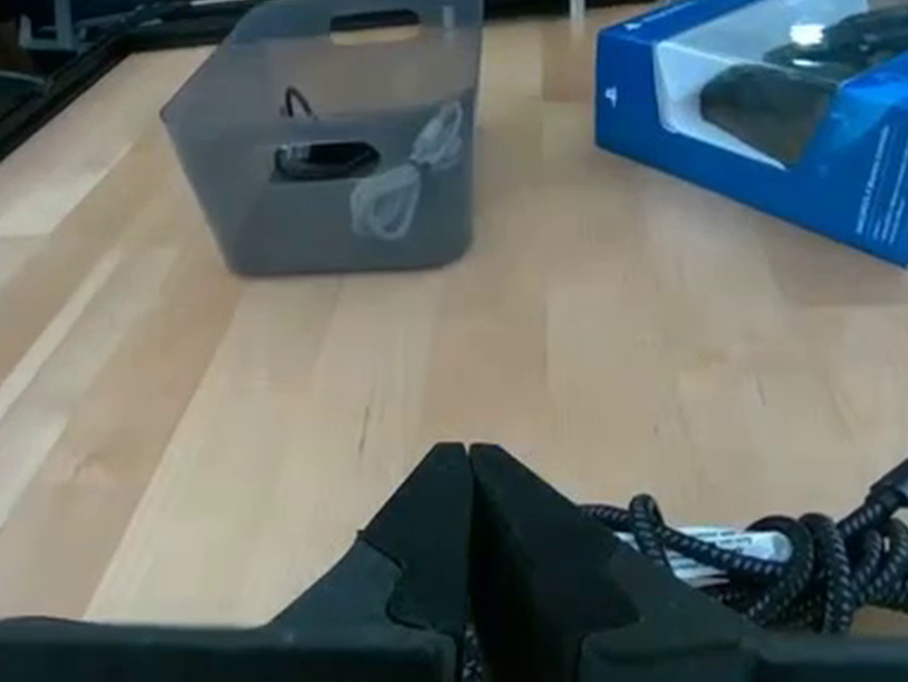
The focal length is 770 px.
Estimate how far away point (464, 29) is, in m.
0.448
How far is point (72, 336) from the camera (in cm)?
36.0
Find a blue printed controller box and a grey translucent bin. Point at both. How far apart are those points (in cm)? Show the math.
Blue printed controller box: at (866, 93), depth ~ 30.6 cm
Grey translucent bin: at (300, 193), depth ~ 33.1 cm
Difference across the image ~ 23.3 cm
Depth difference = 33.1 - 30.6 = 2.5 cm
Total distance = sqrt(difference across the image**2 + depth difference**2) = sqrt(23.3**2 + 2.5**2) = 23.4 cm
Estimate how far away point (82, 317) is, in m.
0.372
